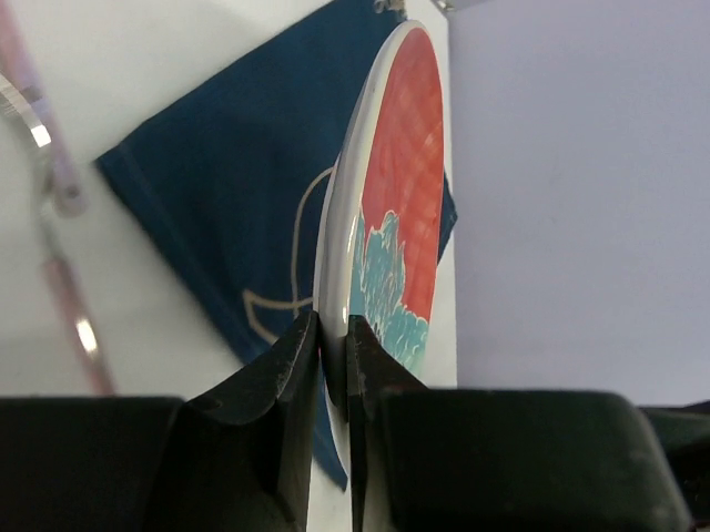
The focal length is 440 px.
which is nearer, the spot at (132, 431) or the plate near (394, 201)
Answer in a sentence.
Comparing the spot at (132, 431) with the plate near (394, 201), the nearer to the camera is the spot at (132, 431).
Which object, the spot at (578, 387) or the spot at (287, 185), has more distance to the camera? Answer in a sentence.
Of the spot at (578, 387) and the spot at (287, 185), the one farther from the camera is the spot at (578, 387).
Pick the nearer of the spot at (203, 246) and the spot at (89, 74). Answer in a sentence.
Between the spot at (203, 246) and the spot at (89, 74), the one closer to the camera is the spot at (89, 74).
Q: distance between the plate near (394, 201) and the spot at (514, 16)? Answer in a sentence.
The distance from the plate near (394, 201) to the spot at (514, 16) is 627 mm.
What's the range from the camera to the spot at (100, 202)? Answer in a sentence.
Seen from the camera, the spot at (100, 202) lies at a depth of 230 mm.
How far away from the viewer does the spot at (514, 16) sit? Answer in a sentence.
Measured from the camera, the spot at (514, 16) is 680 mm away.
The spot at (287, 185) and the spot at (578, 387): distance? Answer in a sentence.
distance from the spot at (287, 185) to the spot at (578, 387) is roughly 596 mm
